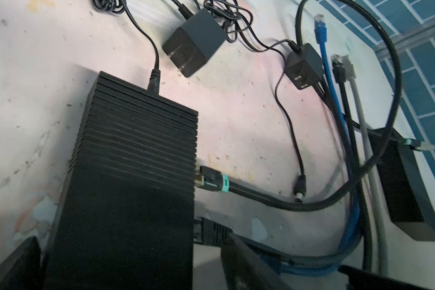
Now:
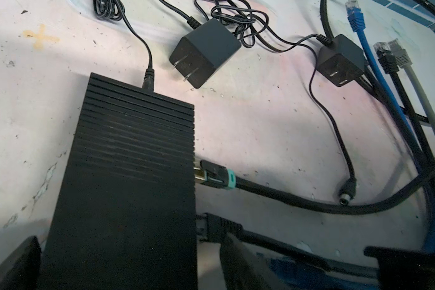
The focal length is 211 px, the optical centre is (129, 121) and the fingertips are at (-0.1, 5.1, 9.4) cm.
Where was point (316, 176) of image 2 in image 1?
[273, 165]
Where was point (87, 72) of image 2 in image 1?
[83, 43]
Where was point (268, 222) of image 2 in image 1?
[238, 209]
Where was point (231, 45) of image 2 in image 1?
[219, 39]
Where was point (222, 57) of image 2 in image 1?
[212, 50]
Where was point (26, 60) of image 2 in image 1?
[19, 21]
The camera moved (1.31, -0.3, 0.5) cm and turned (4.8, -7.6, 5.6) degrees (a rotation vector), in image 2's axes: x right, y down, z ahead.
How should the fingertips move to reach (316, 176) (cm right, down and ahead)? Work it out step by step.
Match in image 1: (273, 165)
Lens distortion: small, but non-square pixels can throw off triangulation
Depth ~ 17.6 cm
Right of the camera ~ 15.7 cm
Down from the camera ~ 4.2 cm
Offset = (right, down, depth) - fingertips = (15.7, 4.2, 17.6) - (-0.1, 5.1, 9.4) = (15.8, -0.9, 8.2) cm
Would the fingertips close on that exact spot? no
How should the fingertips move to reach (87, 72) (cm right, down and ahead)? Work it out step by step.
Match in image 1: (83, 43)
Lens distortion: small
With the camera's turn undone = (83, 43) rotated by (-4.8, 7.6, -5.6) degrees = (106, 67)
Disparity in x = 106 - 87 = 19 px
Pixels from centre = 106 - 129 = -23 px
Depth = (focal length * move right - pixels from centre * move ahead) / disparity = (211 * 1.31 - (-23) * 0.5) / 19 = (276.41 - (-11.5)) / 19 = 287.91 / 19 = 15.2 cm
Right of the camera ~ -3.0 cm
Down from the camera ~ -3.3 cm
Offset = (right, down, depth) - fingertips = (-3.0, -3.3, 15.2) - (-0.1, 5.1, 9.4) = (-2.9, -8.4, 5.8) cm
Would the fingertips close on that exact spot? no
